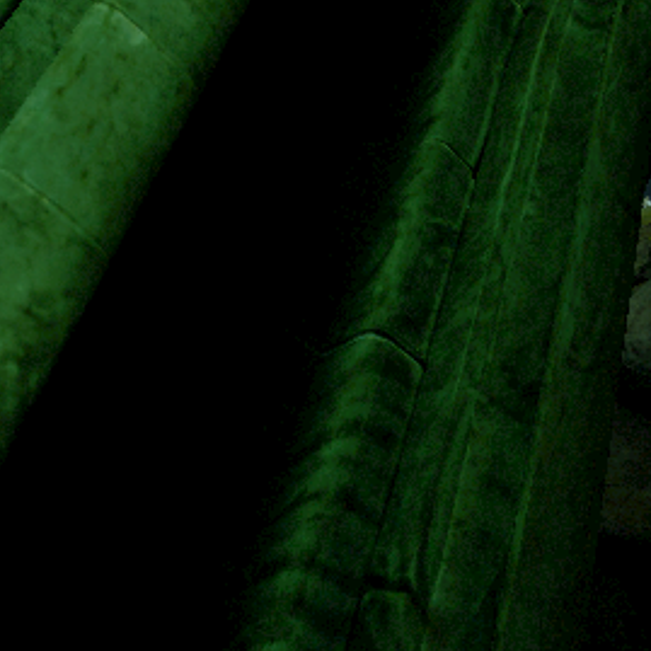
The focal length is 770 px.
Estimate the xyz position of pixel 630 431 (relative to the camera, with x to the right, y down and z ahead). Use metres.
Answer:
(4.17, 1.58, 11.23)

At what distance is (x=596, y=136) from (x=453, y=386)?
20.9 inches

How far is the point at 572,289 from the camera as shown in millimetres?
1177

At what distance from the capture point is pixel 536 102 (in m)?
1.47

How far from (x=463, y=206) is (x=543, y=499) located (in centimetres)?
57

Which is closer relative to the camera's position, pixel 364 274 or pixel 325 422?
pixel 325 422

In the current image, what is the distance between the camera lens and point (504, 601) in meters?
0.86

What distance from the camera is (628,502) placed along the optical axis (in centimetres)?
990

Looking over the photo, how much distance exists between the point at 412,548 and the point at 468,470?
0.43 ft

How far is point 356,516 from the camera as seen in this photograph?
0.98 meters

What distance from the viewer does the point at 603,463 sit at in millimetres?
1082

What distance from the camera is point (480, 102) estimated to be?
1523mm

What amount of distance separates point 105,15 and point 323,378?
537mm

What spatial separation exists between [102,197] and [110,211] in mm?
16

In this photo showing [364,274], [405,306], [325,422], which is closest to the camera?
[325,422]

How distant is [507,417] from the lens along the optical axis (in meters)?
1.06

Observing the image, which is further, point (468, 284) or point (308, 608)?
point (468, 284)

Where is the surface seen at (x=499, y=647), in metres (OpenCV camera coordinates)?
(0.19, 0.36, 0.83)

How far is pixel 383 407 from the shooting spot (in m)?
1.09

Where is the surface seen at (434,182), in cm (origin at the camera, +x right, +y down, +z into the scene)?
(17, -21, 135)

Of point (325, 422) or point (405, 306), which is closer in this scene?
point (325, 422)

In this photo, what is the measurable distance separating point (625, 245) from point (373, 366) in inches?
19.0

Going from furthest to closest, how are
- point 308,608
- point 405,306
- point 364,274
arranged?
point 364,274
point 405,306
point 308,608
